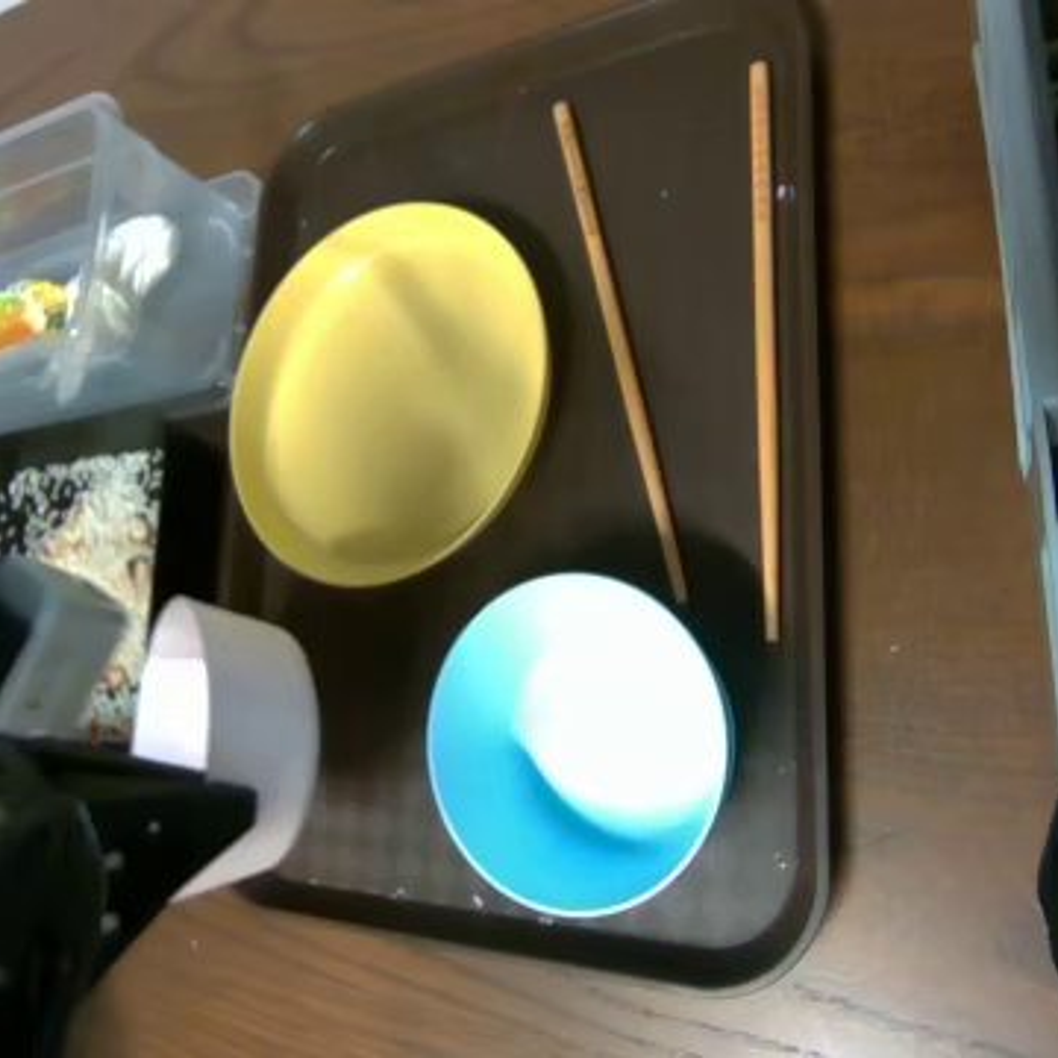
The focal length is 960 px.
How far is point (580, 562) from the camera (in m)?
0.40
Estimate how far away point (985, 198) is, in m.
0.34
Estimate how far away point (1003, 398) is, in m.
0.33
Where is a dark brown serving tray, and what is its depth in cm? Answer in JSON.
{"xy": [448, 142], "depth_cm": 47.1}
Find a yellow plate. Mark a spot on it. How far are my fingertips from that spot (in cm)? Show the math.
Where the fingertips would meet: pixel (550, 875), depth ≈ 9.5 cm
Yellow plate: pixel (395, 362), depth ≈ 46.1 cm
Forward = object depth − fingertip depth = 46.1 − 9.5 = 36.6 cm
Right of the fingertips ≈ -7.6 cm
Down from the fingertips ≈ -11.3 cm
Total distance = √(forward² + right² + down²) = √(36.6² + (-7.6)² + (-11.3)²) = 39.1 cm
